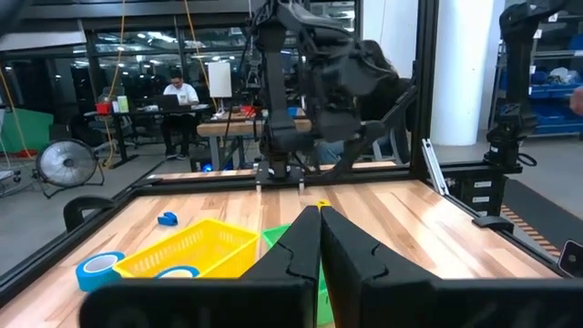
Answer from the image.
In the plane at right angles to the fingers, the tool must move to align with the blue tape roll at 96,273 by 11 inches left and 8 inches down.
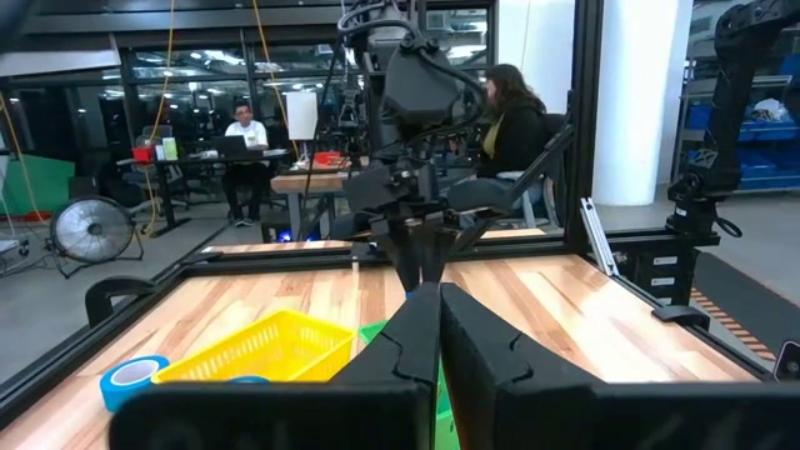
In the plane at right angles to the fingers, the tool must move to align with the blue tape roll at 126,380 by 11 inches left and 9 inches down.
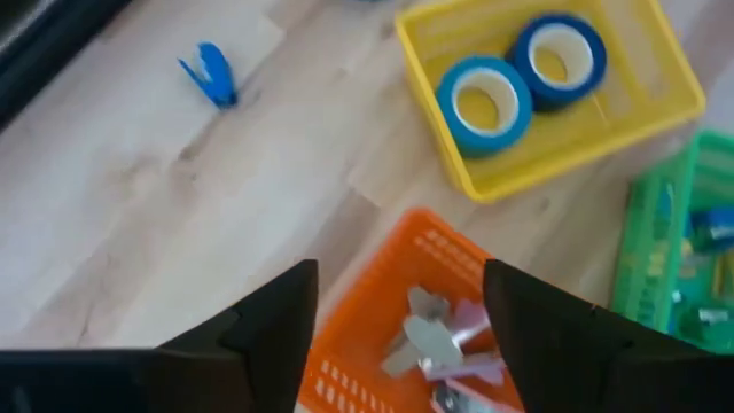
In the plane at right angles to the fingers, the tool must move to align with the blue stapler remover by 4 inches left and 2 inches up.
